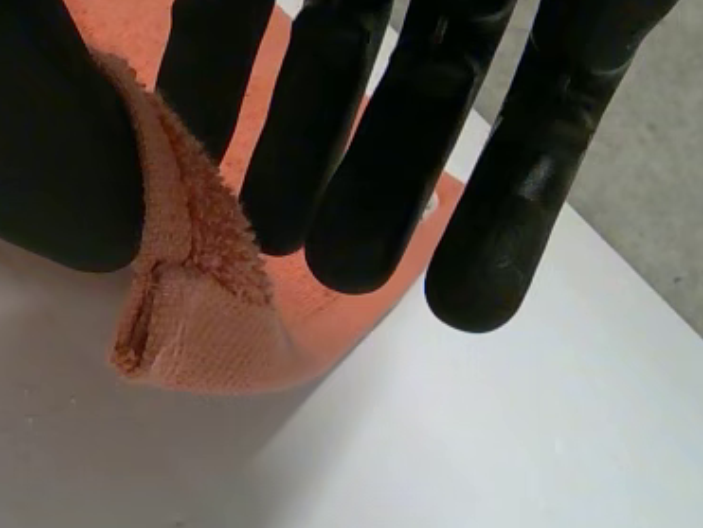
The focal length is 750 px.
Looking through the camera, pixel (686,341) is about 0.582 m away.
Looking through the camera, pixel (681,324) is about 0.606 m away.
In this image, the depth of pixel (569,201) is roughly 0.667 m.
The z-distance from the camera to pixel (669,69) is 0.619 m.
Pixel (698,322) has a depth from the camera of 0.648 m.
